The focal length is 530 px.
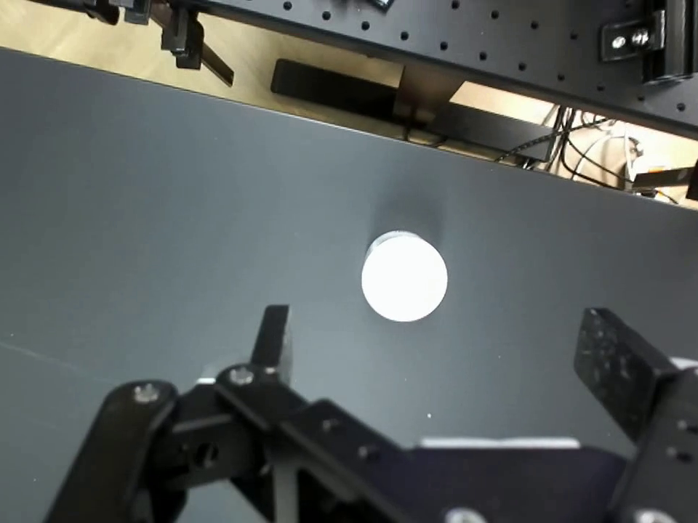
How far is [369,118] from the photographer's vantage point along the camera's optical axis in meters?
1.14

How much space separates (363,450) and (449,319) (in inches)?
13.95

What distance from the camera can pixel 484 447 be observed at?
0.318ft

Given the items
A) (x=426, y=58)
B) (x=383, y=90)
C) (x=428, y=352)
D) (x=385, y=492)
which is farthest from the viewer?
(x=383, y=90)

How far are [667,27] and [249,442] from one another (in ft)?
1.30

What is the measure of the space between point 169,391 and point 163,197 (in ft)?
1.14

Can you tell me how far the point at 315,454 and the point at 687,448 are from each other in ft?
0.20

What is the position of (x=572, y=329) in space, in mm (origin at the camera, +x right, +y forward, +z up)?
(178, 428, -54)

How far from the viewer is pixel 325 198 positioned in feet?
1.38

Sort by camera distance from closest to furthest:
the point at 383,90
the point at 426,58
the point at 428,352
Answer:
1. the point at 426,58
2. the point at 428,352
3. the point at 383,90

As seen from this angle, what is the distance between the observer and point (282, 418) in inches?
3.70

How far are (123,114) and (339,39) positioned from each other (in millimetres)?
180

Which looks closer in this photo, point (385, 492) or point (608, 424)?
point (385, 492)

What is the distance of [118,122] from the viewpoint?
16.57 inches

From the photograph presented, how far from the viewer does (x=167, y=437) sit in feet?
0.32

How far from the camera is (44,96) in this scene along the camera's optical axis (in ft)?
1.38

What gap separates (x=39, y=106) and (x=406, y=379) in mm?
369

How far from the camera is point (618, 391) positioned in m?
0.14

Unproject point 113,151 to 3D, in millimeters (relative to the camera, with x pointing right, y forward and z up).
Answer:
(-189, 424, 88)

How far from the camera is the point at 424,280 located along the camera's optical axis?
34.8 centimetres

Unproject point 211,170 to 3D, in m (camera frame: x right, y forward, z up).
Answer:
(-0.109, 0.423, 0.073)

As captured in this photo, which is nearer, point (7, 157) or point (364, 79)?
point (7, 157)

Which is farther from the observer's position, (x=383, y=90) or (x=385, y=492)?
(x=383, y=90)
